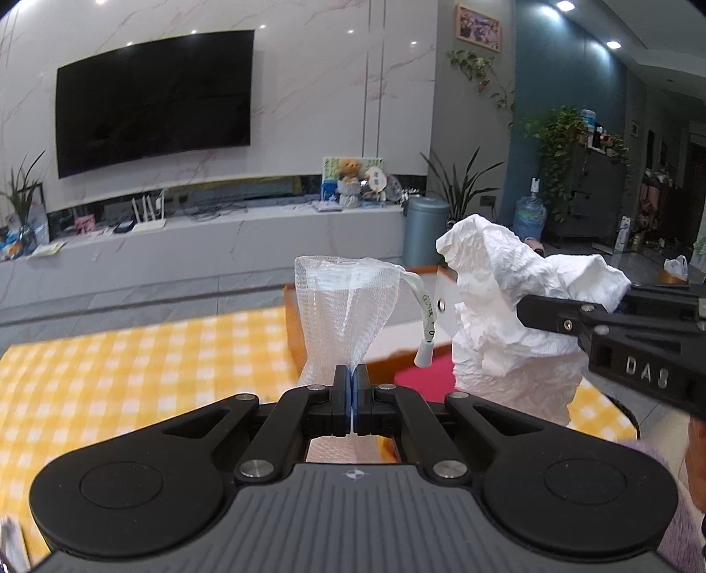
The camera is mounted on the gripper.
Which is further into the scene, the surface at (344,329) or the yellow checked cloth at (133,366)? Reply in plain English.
the yellow checked cloth at (133,366)
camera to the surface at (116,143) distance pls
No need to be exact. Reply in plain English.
I'd say 128 centimeters.
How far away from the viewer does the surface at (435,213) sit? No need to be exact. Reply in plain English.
I'd estimate 170 centimeters.
